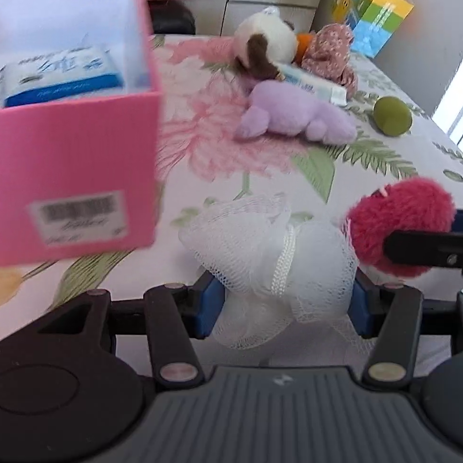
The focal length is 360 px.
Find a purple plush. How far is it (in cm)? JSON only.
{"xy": [296, 114], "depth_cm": 29.9}
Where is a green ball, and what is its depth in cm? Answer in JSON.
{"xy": [392, 115], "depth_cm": 35.8}
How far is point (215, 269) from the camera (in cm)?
13.3
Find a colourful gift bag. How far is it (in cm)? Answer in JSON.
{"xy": [377, 12], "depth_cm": 77.6}
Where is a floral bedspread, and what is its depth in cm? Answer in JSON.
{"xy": [372, 160], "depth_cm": 33.6}
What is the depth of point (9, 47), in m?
0.294
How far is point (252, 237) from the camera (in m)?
0.138
